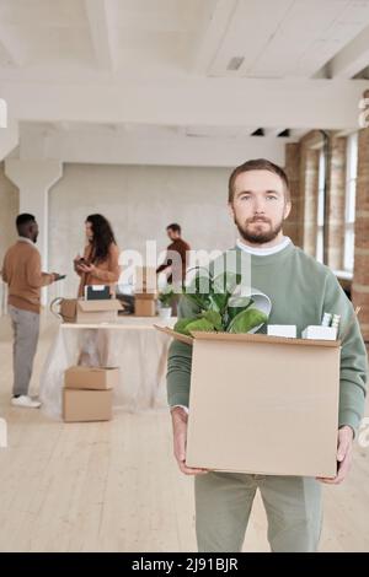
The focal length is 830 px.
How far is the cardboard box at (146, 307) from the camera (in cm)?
666.0
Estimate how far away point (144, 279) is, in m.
6.84
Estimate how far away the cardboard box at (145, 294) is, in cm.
665.2
